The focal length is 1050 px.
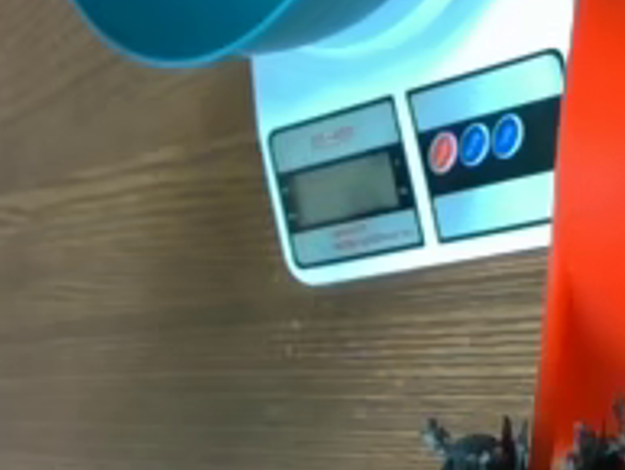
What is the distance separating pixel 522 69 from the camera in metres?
0.340

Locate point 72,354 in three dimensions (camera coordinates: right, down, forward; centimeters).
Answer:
(-11.3, 5.7, 57.1)

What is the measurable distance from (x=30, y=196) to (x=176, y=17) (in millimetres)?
242

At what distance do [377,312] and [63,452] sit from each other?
0.226m

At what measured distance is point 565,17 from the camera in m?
0.327

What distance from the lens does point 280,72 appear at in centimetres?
42.2

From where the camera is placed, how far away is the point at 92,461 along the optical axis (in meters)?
0.561

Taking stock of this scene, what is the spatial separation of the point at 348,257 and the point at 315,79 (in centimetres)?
6.9

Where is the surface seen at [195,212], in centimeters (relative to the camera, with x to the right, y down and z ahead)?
(-4.9, -1.2, 50.0)

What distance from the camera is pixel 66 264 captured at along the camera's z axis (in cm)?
57.4

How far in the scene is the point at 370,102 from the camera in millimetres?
390

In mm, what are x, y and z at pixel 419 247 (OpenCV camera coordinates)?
(39, 5, 385)

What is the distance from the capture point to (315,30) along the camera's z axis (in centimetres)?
33.1

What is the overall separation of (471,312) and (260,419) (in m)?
0.124

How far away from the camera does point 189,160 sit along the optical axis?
502 millimetres

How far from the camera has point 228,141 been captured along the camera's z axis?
19.01 inches

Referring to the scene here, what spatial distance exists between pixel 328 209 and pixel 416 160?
4.8cm
